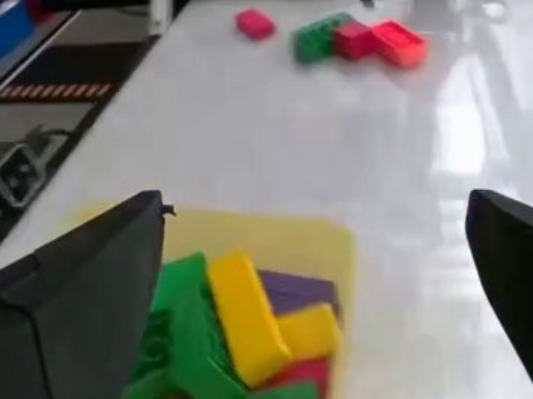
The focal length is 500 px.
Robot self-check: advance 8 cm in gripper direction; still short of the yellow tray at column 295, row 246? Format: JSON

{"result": true}

